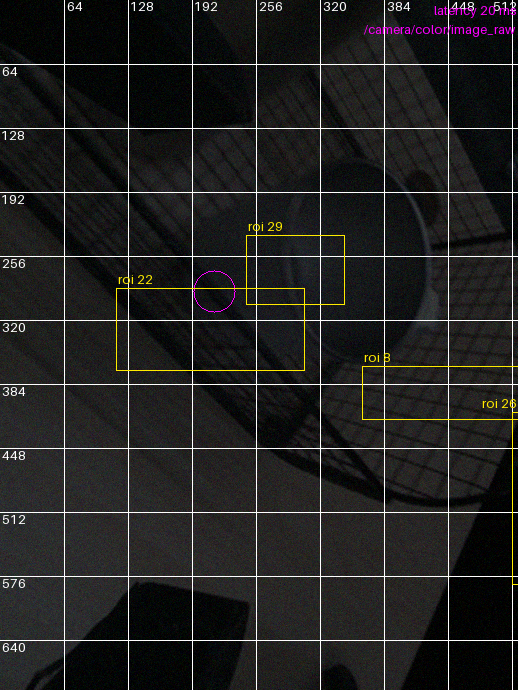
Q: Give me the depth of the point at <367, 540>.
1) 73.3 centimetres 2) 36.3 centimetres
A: 2)
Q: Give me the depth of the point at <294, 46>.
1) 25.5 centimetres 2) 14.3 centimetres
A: 2)
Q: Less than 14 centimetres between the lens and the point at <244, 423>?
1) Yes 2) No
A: 2)
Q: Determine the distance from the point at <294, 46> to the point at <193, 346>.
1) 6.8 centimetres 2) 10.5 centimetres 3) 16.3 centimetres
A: 3)
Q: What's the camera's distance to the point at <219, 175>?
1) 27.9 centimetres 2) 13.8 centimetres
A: 1)
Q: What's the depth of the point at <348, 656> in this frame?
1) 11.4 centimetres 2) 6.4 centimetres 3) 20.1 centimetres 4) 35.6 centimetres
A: 4)
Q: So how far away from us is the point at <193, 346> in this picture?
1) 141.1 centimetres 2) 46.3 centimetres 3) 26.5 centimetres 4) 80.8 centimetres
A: 3)
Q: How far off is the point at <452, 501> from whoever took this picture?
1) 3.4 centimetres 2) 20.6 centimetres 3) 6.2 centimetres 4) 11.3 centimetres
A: 2)
